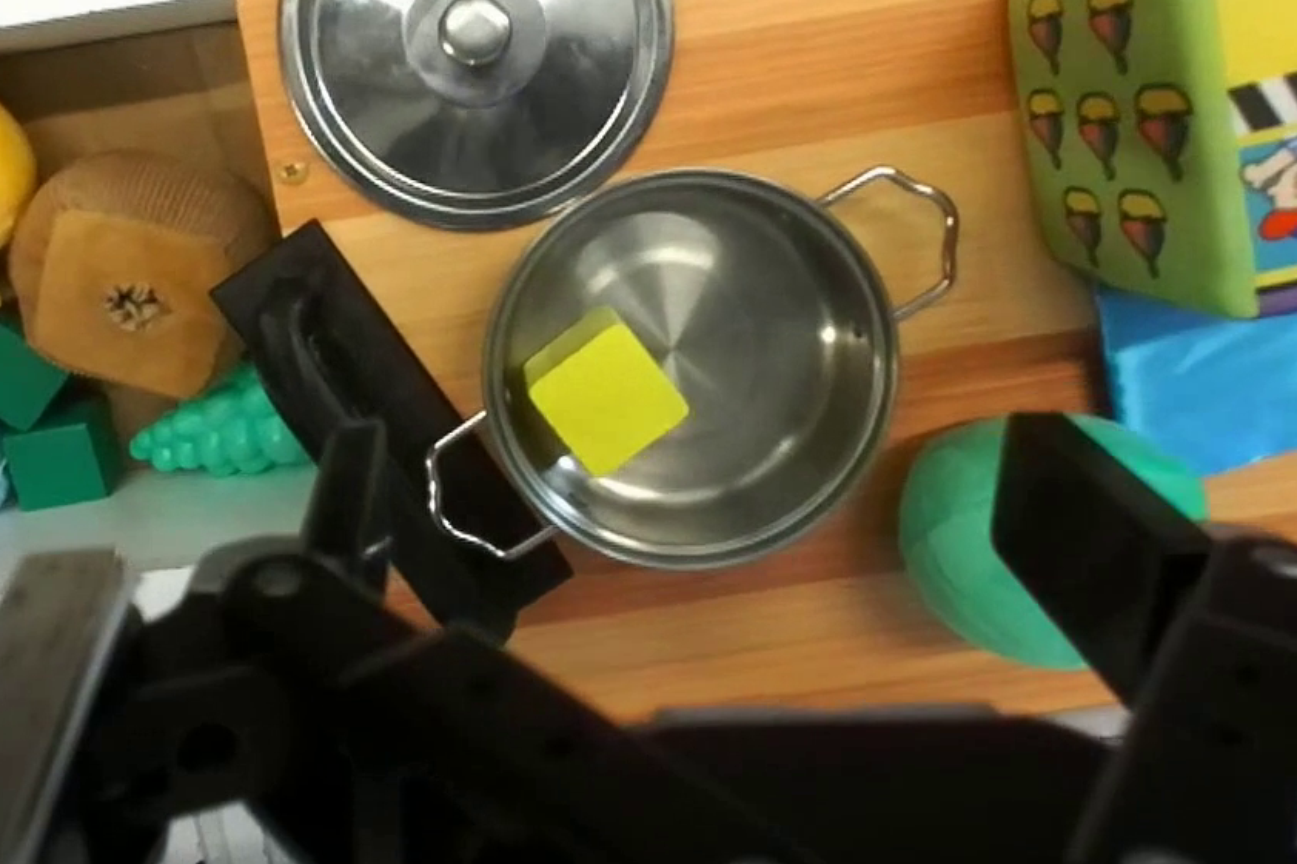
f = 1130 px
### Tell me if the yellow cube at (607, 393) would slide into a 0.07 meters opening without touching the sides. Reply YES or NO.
YES

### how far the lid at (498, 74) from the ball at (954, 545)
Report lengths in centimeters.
17.1 centimeters

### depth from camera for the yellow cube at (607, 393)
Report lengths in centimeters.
29.3 centimeters

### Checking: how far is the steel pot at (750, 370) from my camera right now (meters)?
0.317 meters

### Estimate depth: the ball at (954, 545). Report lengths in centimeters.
29.2 centimeters

